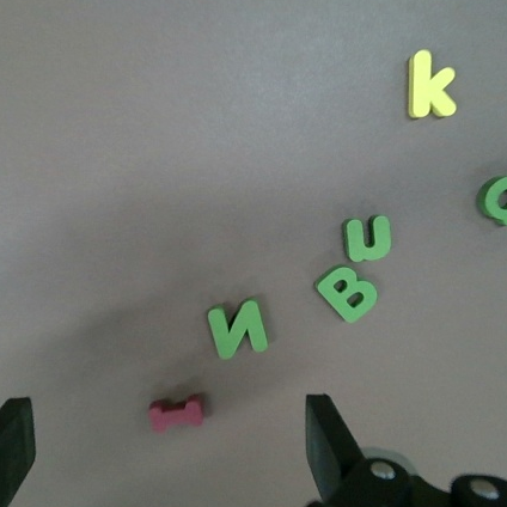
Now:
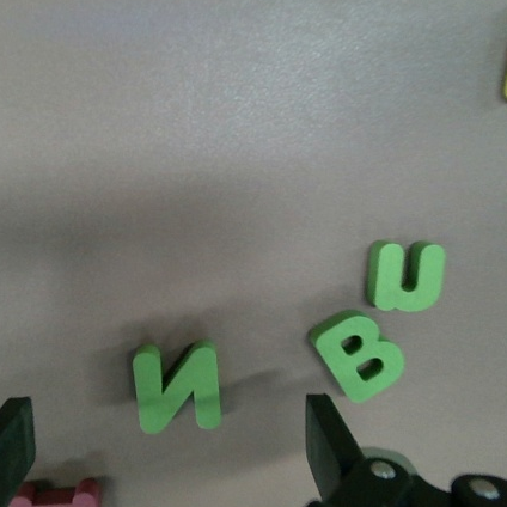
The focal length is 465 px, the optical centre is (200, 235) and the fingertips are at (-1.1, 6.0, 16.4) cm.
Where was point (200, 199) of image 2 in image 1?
[232, 207]
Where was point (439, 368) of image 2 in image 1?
[402, 293]
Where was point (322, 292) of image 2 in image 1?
[317, 256]
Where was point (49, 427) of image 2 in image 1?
[162, 364]
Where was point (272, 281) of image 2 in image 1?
[285, 254]
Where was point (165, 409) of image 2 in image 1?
[232, 343]
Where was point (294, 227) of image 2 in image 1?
[293, 219]
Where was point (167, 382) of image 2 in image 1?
[230, 326]
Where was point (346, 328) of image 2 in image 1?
[335, 276]
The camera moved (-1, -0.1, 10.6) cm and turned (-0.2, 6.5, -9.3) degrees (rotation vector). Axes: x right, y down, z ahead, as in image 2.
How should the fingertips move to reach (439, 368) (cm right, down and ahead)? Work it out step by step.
Match in image 1: (402, 293)
Lens distortion: small
With the camera's turn undone = (402, 293) rotated by (0.2, -6.5, 9.3) degrees = (331, 316)
Parallax in x = 331 - 439 = -108 px
Pixels from centre = 331 - 200 = 131 px
Depth = (focal length * move right - pixels from centre * move ahead) / parallax = (465 * (-1) - 131 * 10.6) / (-108) = (-465 - 1388.6) / (-108) = -1853.6 / (-108) = 17.2 cm
Right of the camera = (x - centre x) * depth / focal length = (439 - 200) * 17.2 / 465 = 8.8 cm
Down from the camera = (y - centre y) * depth / focal length = (368 - 235) * 17.2 / 465 = 4.9 cm
From the fingertips = (right, down, depth) - fingertips = (8.8, 4.9, 17.2) - (-1.1, 6.0, 16.4) = (9.9, -1.1, 0.8) cm
Would the fingertips close on that exact spot? no
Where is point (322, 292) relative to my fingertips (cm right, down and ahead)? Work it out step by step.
Match in image 1: (317, 256)
Lens distortion: small
With the camera's turn undone = (317, 256) rotated by (0.2, -6.5, 9.3) degrees = (258, 268)
Parallax in x = 258 - 322 = -64 px
Pixels from centre = 258 - 200 = 58 px
Depth = (focal length * move right - pixels from centre * move ahead) / parallax = (465 * (-1) - 58 * 10.6) / (-64) = (-465 - 614.8) / (-64) = -1079.8 / (-64) = 16.9 cm
Right of the camera = (x - centre x) * depth / focal length = (322 - 200) * 16.9 / 465 = 4.4 cm
Down from the camera = (y - centre y) * depth / focal length = (292 - 235) * 16.9 / 465 = 2.1 cm
From the fingertips = (right, down, depth) - fingertips = (4.4, 2.1, 16.9) - (-1.1, 6.0, 16.4) = (5.5, -3.9, 0.5) cm
Would the fingertips close on that exact spot? no
